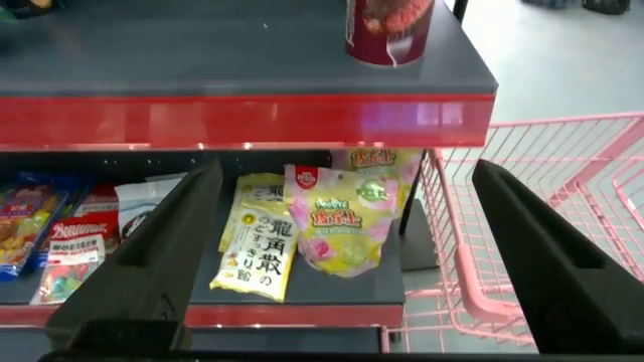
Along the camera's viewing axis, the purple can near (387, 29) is 237mm out.
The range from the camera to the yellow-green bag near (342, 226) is 520mm.
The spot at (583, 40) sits 2281mm from the camera.
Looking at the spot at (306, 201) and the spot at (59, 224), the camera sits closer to the spot at (306, 201).
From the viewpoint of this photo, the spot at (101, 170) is 737mm away.
